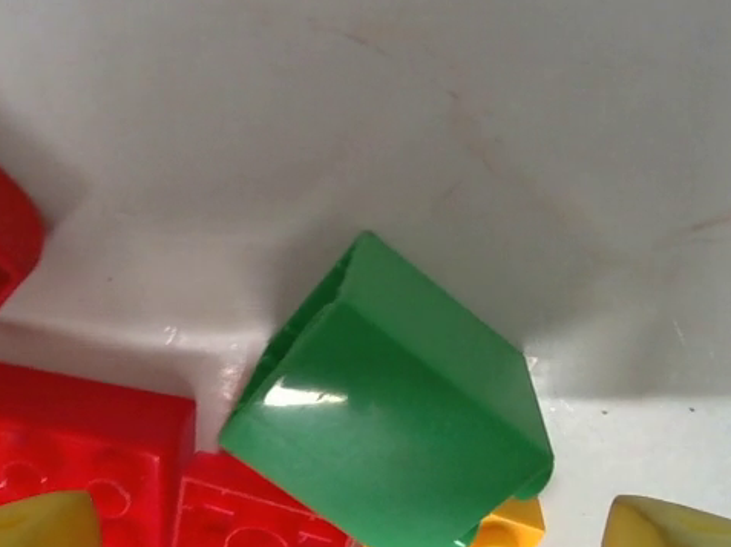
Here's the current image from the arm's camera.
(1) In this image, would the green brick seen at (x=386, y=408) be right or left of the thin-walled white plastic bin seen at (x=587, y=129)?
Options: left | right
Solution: left
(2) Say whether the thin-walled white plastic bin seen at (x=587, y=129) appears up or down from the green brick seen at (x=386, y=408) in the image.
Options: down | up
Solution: up
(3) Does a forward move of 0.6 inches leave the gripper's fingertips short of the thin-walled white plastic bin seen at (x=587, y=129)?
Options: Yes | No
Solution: Yes
